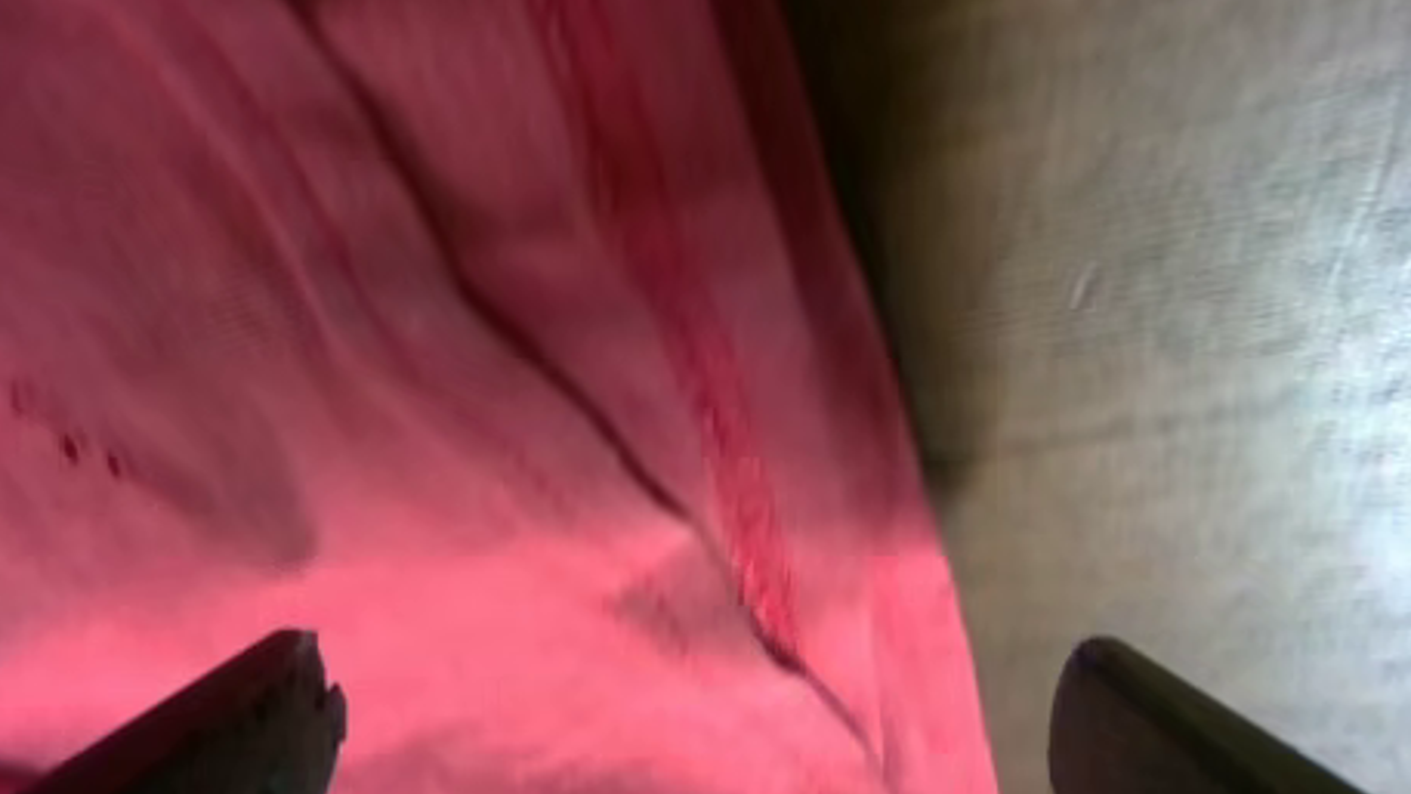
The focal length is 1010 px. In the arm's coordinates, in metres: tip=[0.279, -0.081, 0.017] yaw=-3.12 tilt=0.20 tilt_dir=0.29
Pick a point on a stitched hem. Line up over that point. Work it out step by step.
Stitched hem: at (702, 353)
Where the gripper would land: (731, 525)
Gap right in the picture ≈ -0.004 m
Gap up in the picture ≈ 0.022 m
Picture right, in the arm's axes = (cos(yaw), sin(yaw)) = (cos(-3.12), sin(-3.12)) = (-1.000, -0.022)
Picture up, in the arm's axes = (-sin(yaw), cos(yaw)) = (0.022, -1.000)
Move = gap right * picture right + gap up * picture up = -0.004 * (-1.000, -0.022) + 0.022 * (0.022, -1.000) = (0.004, -0.022) m
Target = tip + move = (0.279, -0.081) + (0.004, -0.022) = (0.283, -0.103) m
Distance to move = sqrt(0.004^2 + (-0.022)^2) = 0.022 m
Lined up already (within 0.02 m)? 0.022 >= 0.02, so no
